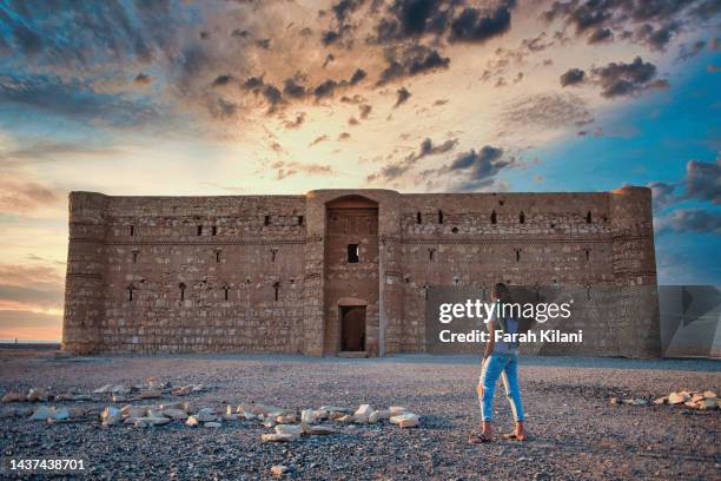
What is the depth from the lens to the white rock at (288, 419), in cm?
816.4
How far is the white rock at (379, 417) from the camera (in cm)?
835.9
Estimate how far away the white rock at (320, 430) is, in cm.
739.6
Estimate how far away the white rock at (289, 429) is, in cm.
723.8
